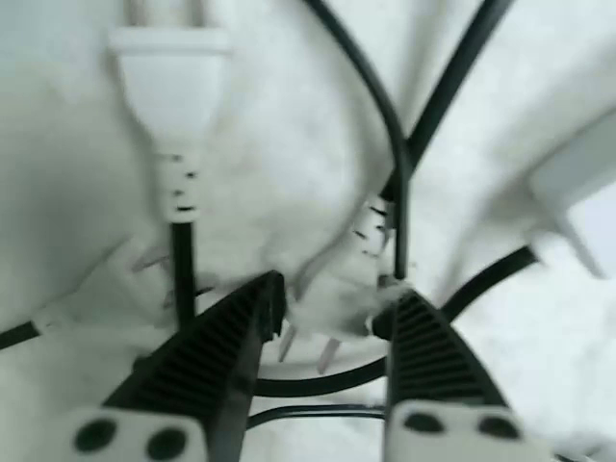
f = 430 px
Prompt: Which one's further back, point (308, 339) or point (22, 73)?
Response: point (308, 339)

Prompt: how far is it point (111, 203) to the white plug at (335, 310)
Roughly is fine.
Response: 61 mm

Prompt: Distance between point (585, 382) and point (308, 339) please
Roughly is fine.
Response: 89 mm

